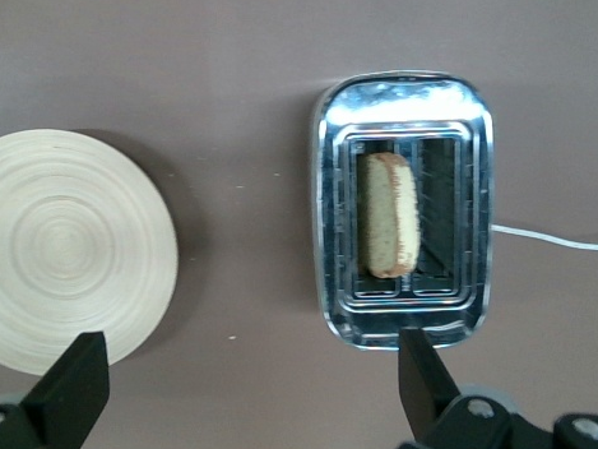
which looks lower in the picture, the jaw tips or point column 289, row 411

In the picture, point column 289, row 411 appears lower than the jaw tips.

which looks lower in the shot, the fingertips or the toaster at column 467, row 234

In the shot, the fingertips appear lower than the toaster at column 467, row 234.

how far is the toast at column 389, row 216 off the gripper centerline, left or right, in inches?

Looks like 3.8 in to the right.

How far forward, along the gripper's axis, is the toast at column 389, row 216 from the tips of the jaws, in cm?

23.5 cm more.

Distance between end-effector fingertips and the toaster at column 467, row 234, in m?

0.323 m from the fingertips.

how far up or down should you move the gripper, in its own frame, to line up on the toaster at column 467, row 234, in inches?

It's 1.5 in down in the gripper's frame.

